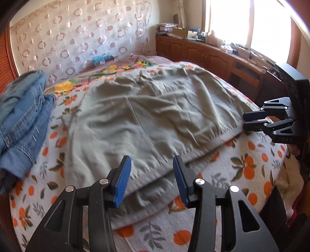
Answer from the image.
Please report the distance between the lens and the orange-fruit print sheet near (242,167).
Around 14.4 cm
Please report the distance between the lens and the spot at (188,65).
Around 40.6 cm
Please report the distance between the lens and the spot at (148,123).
Around 19.1 cm
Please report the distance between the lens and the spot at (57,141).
Around 17.9 cm
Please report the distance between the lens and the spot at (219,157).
Around 15.9 cm
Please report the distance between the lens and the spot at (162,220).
Around 10.9 cm
